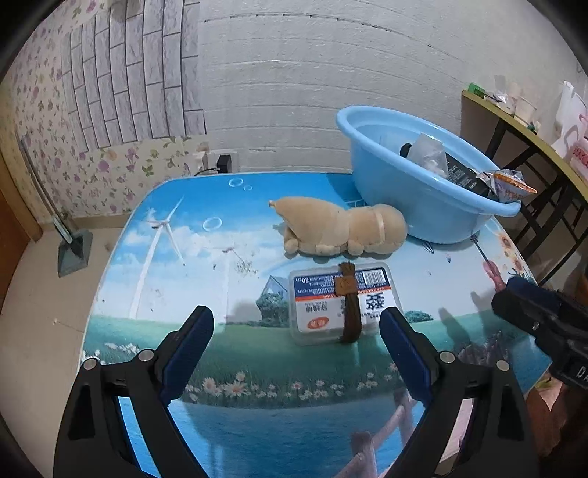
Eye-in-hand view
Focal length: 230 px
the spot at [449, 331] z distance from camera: 0.158m.
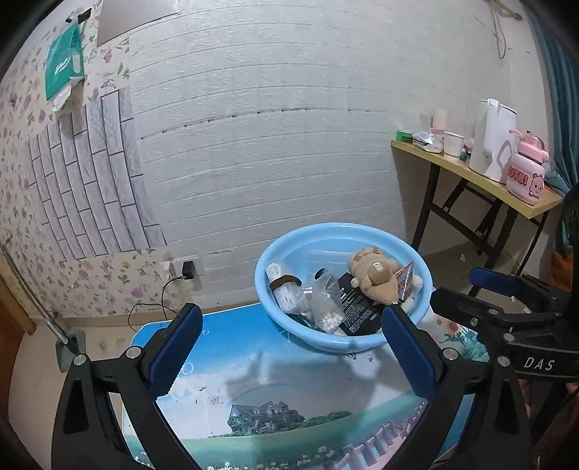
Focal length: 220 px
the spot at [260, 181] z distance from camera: 0.708m.
